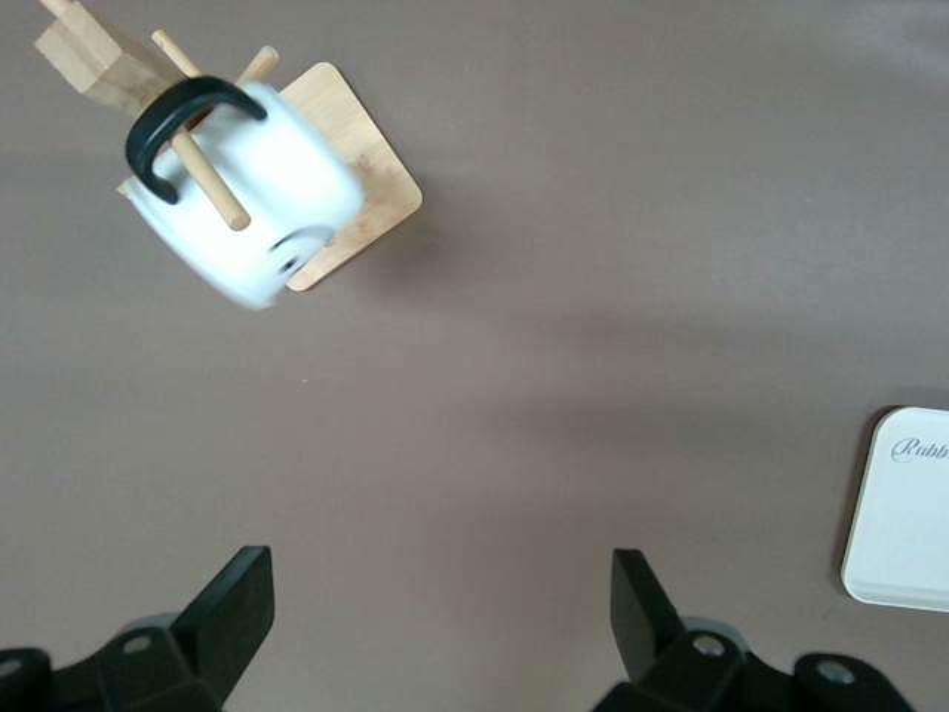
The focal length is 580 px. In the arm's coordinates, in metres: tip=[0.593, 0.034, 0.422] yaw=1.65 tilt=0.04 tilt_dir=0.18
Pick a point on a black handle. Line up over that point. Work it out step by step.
Black handle: at (196, 95)
Spot straight below the gripper: (468, 371)
Error right in the picture ~ -0.110 m
Error up in the picture ~ 0.169 m
Picture right, in the arm's axes = (cos(yaw), sin(yaw)) = (cos(1.65), sin(1.65)) = (-0.079, 0.997)
Picture up, in the arm's axes = (-sin(yaw), cos(yaw)) = (-0.997, -0.079)
Move = error right * picture right + error up * picture up = -0.110 * (-0.079, 0.997) + 0.169 * (-0.997, -0.079) = (-0.160, -0.123) m
Goal = tip + move = (0.593, 0.034) + (-0.160, -0.123) = (0.433, -0.089) m
Length of the move = sqrt((-0.160)**2 + (-0.123)**2) = 0.202 m
Lined up to begin with (within 0.02 m)? 0.202 >= 0.02, so no
